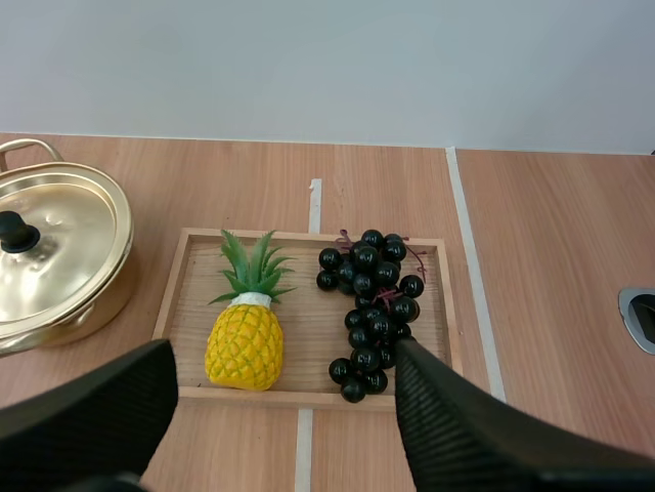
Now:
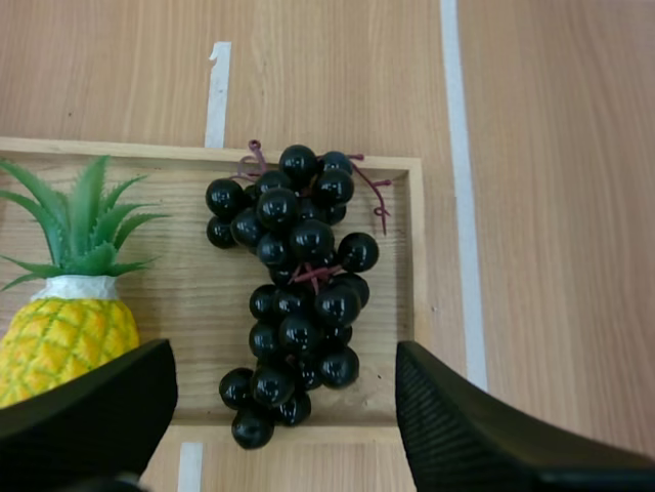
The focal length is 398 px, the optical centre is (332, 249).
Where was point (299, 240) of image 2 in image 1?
[380, 272]
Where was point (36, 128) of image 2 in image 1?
[208, 226]
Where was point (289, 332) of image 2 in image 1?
[376, 325]
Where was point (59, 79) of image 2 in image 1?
[222, 199]
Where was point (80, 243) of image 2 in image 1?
[255, 276]
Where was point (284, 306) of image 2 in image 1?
[370, 316]
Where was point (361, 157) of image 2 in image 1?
[407, 238]
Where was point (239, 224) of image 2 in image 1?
[341, 271]
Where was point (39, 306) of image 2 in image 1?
[236, 308]
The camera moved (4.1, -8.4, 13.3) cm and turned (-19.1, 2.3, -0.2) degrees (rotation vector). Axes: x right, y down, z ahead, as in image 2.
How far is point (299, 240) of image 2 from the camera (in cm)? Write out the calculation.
In image 1: (380, 272)
Lens distortion: small
Corrected for the turn = (380, 272) rotated by (19.1, -2.3, 0.2) degrees = (365, 137)
Parallax in y = 137 - 240 = -103 px
Pixels from centre = 137 - 249 = -112 px
Depth = (focal length · move down - pixels from centre · move ahead) / parallax = (398 · (-8.4) - (-112) · 13.3) / (-103) = (-3343.2 - (-1489.6)) / (-103) = -1853.6 / (-103) = 18.0 cm
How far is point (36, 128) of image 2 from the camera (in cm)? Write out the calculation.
In image 1: (208, 226)
Lens distortion: small
Corrected for the turn = (208, 226) rotated by (19.1, -2.3, 0.2) degrees = (180, 83)
Parallax in x = 180 - 36 = 144 px
Pixels from centre = 180 - 332 = -152 px
Depth = (focal length · move right - pixels from centre · move ahead) / parallax = (398 · 4.1 - (-152) · 13.3) / 144 = (1631.8 - (-2021.6)) / 144 = 3653.4 / 144 = 25.4 cm
